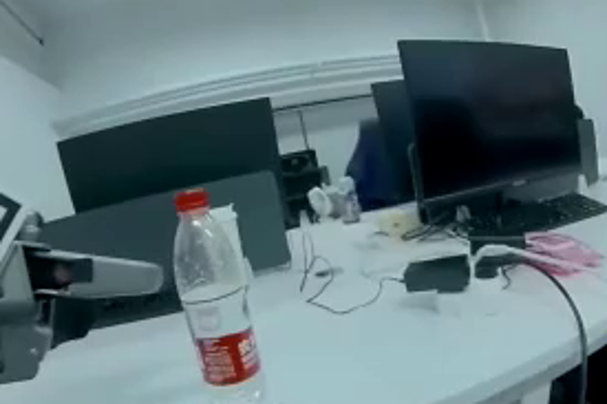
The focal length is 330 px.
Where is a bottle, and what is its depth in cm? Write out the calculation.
Location: (210, 281)
Edges: (185, 304), (246, 294)
Size in pixels = sqrt((246 - 185)**2 + (304 - 294)**2) = 62 px
Real size ~ 5.7 cm
Distance = focal length * real size / size in pixels = 330 * 5.7 / 62 = 30.3 cm
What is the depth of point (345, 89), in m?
3.41
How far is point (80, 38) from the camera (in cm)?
285.1
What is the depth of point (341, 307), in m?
0.54
